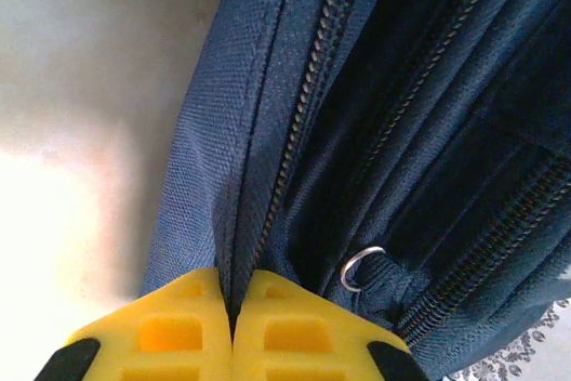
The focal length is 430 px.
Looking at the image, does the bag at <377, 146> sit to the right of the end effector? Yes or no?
yes
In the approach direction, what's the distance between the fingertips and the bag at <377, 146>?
35 millimetres
